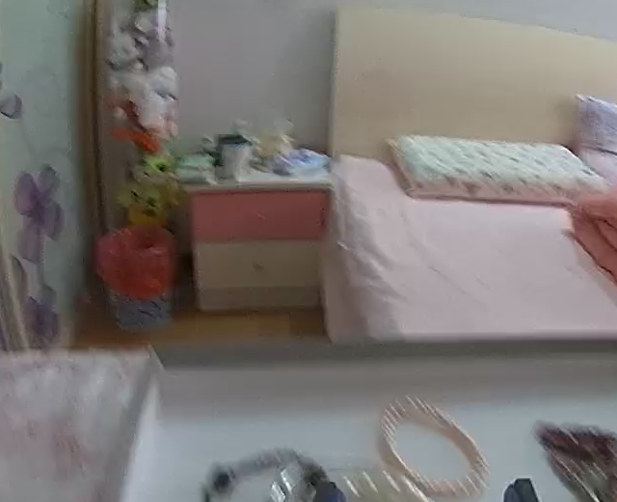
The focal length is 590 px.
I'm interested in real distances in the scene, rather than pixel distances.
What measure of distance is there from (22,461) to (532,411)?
0.934 feet

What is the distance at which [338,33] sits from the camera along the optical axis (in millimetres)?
1967

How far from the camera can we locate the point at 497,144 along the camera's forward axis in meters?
1.995

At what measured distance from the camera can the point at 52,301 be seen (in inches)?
67.12

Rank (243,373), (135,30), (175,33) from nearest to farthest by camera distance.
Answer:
(243,373), (135,30), (175,33)

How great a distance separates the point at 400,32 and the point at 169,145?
87.5cm

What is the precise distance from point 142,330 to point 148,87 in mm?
786

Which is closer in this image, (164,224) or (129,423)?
(129,423)

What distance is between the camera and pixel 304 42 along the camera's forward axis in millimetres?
2034

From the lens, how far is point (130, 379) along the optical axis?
34.7cm

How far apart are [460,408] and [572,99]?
80.96 inches

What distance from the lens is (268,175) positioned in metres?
1.893

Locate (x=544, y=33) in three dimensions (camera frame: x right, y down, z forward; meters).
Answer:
(0.820, -0.837, 1.971)

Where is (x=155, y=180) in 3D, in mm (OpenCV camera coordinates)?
(-513, -245, 1933)

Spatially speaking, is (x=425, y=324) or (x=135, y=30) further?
(x=135, y=30)

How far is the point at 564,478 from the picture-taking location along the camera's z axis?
256 mm

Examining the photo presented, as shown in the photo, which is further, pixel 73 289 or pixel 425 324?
pixel 73 289

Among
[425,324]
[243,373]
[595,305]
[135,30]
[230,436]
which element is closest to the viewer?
[230,436]

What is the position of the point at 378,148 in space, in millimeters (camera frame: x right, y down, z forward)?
(239, -369, 2093)

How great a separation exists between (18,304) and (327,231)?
3.124 feet

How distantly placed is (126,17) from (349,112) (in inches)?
33.29

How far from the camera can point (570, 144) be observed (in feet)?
6.871

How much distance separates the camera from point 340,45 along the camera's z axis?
197.9 centimetres
